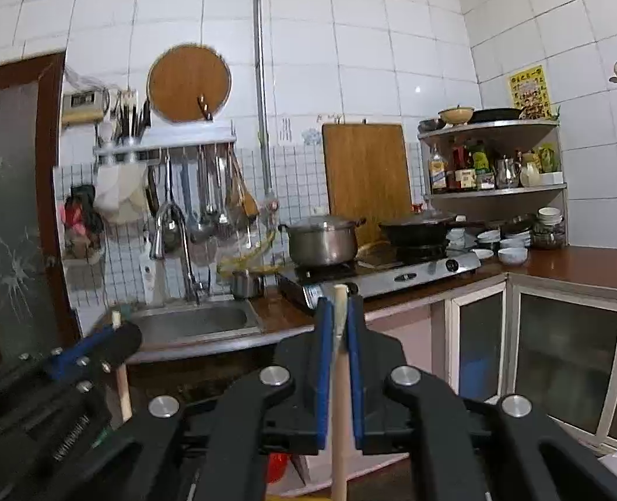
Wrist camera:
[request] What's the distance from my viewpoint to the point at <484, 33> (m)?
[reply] 1.7 meters
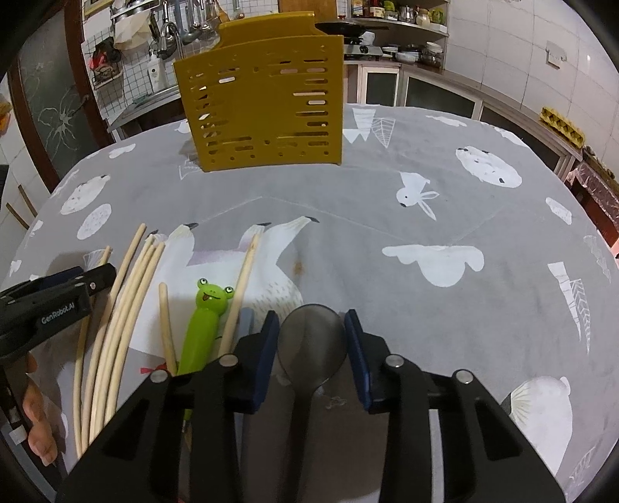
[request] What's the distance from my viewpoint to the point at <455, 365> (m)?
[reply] 0.1 meters
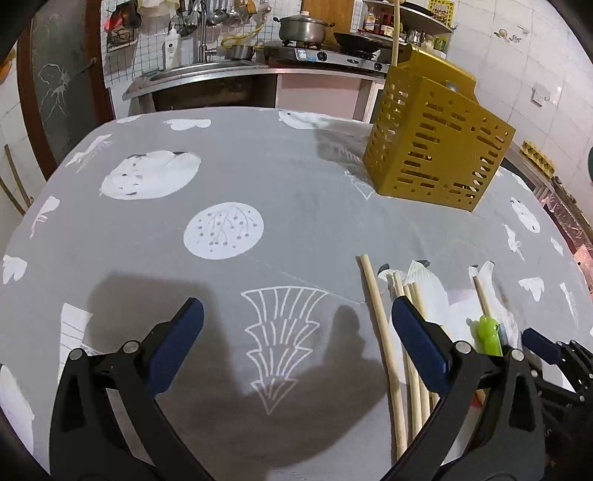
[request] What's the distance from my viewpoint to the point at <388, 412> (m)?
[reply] 0.1 meters
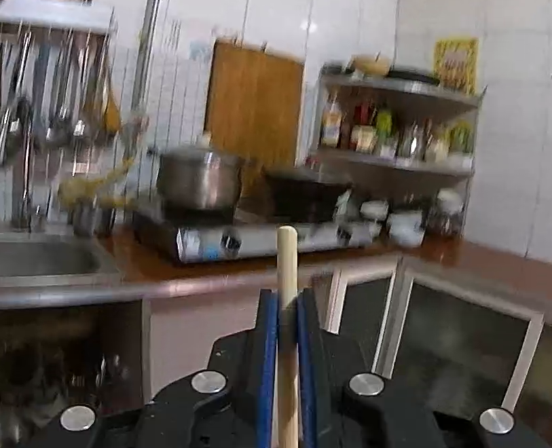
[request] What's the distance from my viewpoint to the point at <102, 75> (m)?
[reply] 1.2 meters
